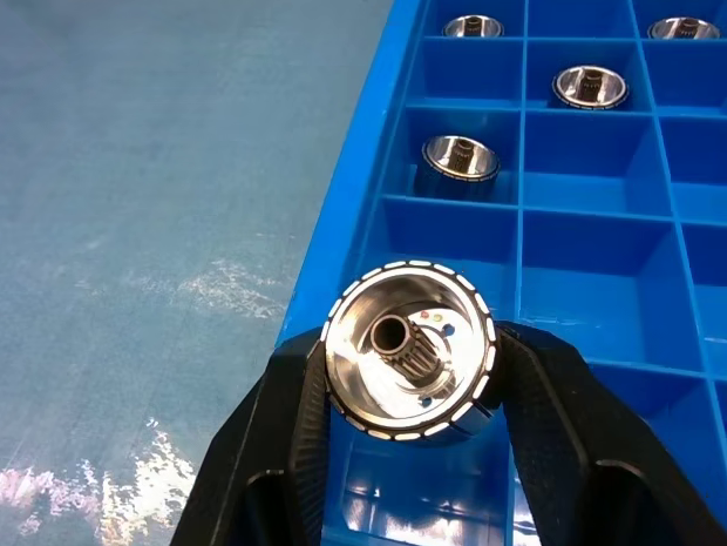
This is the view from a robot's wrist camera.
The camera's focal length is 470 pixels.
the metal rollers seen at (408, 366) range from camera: 4 inches
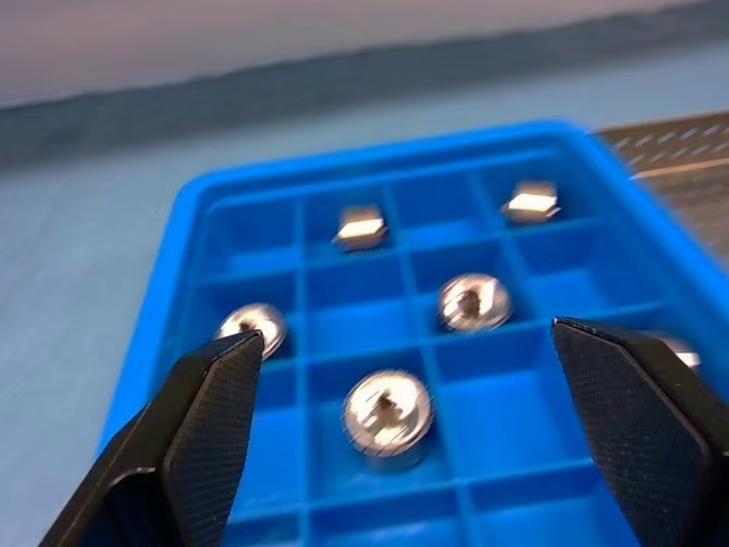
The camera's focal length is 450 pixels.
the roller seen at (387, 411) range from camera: 7 inches
